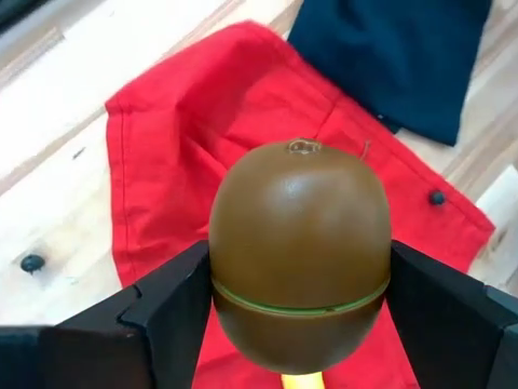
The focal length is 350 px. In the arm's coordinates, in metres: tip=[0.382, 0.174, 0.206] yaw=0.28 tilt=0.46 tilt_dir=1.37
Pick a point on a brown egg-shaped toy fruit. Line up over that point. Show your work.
Brown egg-shaped toy fruit: pixel (300, 243)
Where the gripper would land: (304, 258)
Offset right in the image ≈ -0.010 m
Offset up in the image ≈ 0.007 m
Image right, in the arm's axes = (cos(yaw), sin(yaw)) = (cos(0.28), sin(0.28)) = (0.961, 0.276)
Image up, in the arm's axes = (-sin(yaw), cos(yaw)) = (-0.276, 0.961)
Move = offset right * image right + offset up * image up = -0.010 * (0.961, 0.276) + 0.007 * (-0.276, 0.961) = (-0.012, 0.004) m
Target = tip + move = (0.382, 0.174) + (-0.012, 0.004) = (0.370, 0.178) m
Length of the move = sqrt((-0.012)^2 + 0.004^2) = 0.013 m
Lined up to begin with (within 0.02 m)? 0.013 < 0.02, so yes
